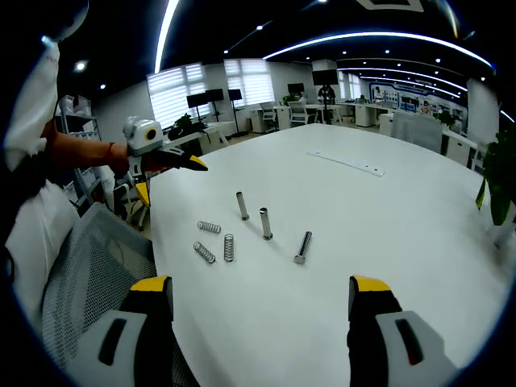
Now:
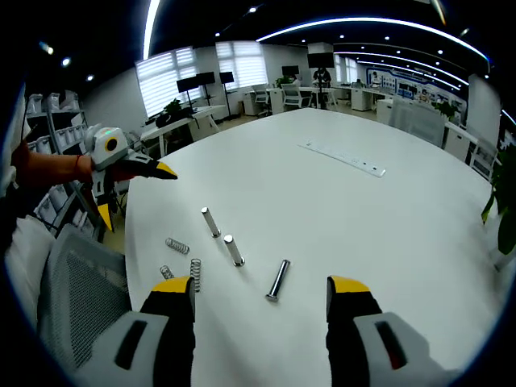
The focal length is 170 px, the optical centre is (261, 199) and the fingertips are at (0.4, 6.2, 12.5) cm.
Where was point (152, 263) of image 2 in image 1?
[181, 244]
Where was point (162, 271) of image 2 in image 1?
[195, 247]
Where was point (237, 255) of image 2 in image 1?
[268, 227]
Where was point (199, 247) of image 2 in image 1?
[230, 228]
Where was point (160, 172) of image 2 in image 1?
[192, 164]
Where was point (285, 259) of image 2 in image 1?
[307, 231]
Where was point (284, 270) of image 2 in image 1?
[307, 239]
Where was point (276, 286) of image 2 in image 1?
[302, 250]
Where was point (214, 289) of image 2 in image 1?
[247, 257]
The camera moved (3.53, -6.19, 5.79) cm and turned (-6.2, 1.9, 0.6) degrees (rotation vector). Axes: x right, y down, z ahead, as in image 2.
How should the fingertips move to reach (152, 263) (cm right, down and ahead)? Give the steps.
Same point in image 1: (181, 244)
Lens distortion: too large to triangulate
Depth by eye ≈ 25.2 cm
Right of the camera ≈ -20.1 cm
Down from the camera ≈ 11.7 cm
From the fingertips = (right, down, depth) - fingertips = (-20.1, 11.7, 25.2) - (0.4, 6.2, 12.5) = (-20.5, 5.5, 12.7) cm
Is that point where the fingertips would close? no
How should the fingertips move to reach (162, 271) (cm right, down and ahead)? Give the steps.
Same point in image 1: (195, 247)
Lens distortion: too large to triangulate
Depth by eye ≈ 23.0 cm
Right of the camera ≈ -16.4 cm
Down from the camera ≈ 11.9 cm
From the fingertips = (right, down, depth) - fingertips = (-16.4, 11.9, 23.0) - (0.4, 6.2, 12.5) = (-16.8, 5.7, 10.5) cm
Is that point where the fingertips would close? no
